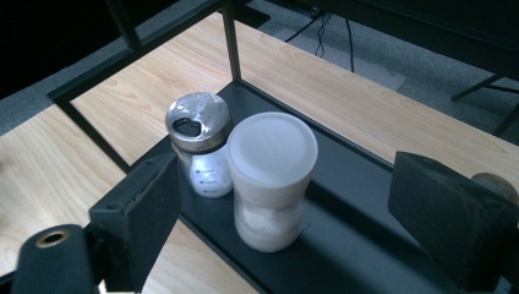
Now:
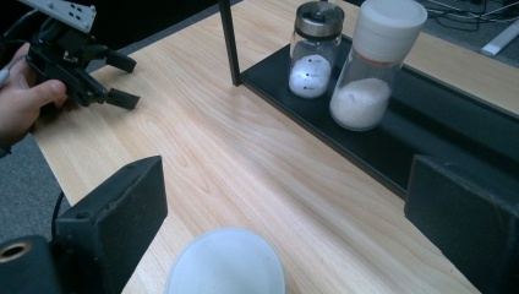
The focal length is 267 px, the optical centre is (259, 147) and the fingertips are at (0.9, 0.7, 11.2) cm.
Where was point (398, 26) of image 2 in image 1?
[280, 185]
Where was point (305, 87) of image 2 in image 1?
[205, 191]
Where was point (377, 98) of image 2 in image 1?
[282, 228]
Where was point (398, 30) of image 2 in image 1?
[280, 189]
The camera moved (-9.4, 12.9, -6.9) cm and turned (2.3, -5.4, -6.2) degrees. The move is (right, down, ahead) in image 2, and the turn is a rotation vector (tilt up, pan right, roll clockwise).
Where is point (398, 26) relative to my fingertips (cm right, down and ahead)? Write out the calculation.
In image 1: (280, 185)
Lens distortion: small
Corrected for the turn = (280, 185) rotated by (-2.3, 5.4, 6.2) degrees = (301, 200)
Parallax in y = 200 - 26 = 174 px
Pixels from centre = 200 - 147 = 53 px
Depth = (focal length * move down - pixels from centre * move ahead) / parallax = (267 * 12.9 - 53 * (-6.9)) / 174 = (3444.3 - (-365.7)) / 174 = 3810 / 174 = 21.9 cm
Right of the camera = (x - centre x) * depth / focal length = (398 - 259) * 21.9 / 267 = 11.4 cm
Down from the camera = (y - centre y) * depth / focal length = (26 - 147) * 21.9 / 267 = -9.9 cm
Offset = (right, down, depth) - fingertips = (11.4, -9.9, 21.9) - (0.9, 0.7, 11.2) = (10.5, -10.6, 10.7) cm
Is that point where the fingertips would close? no
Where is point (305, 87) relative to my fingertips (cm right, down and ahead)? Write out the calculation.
In image 1: (205, 191)
Lens distortion: small
Corrected for the turn = (205, 191) rotated by (-2.3, 5.4, 6.2) degrees = (226, 197)
Parallax in y = 197 - 87 = 110 px
Pixels from centre = 197 - 147 = 50 px
Depth = (focal length * move down - pixels from centre * move ahead) / parallax = (267 * 12.9 - 50 * (-6.9)) / 110 = (3444.3 - (-345)) / 110 = 3789.3 / 110 = 34.4 cm
Right of the camera = (x - centre x) * depth / focal length = (305 - 259) * 34.4 / 267 = 5.9 cm
Down from the camera = (y - centre y) * depth / focal length = (87 - 147) * 34.4 / 267 = -7.7 cm
Offset = (right, down, depth) - fingertips = (5.9, -7.7, 34.4) - (0.9, 0.7, 11.2) = (5.0, -8.4, 23.2) cm
Is that point where the fingertips would close? no
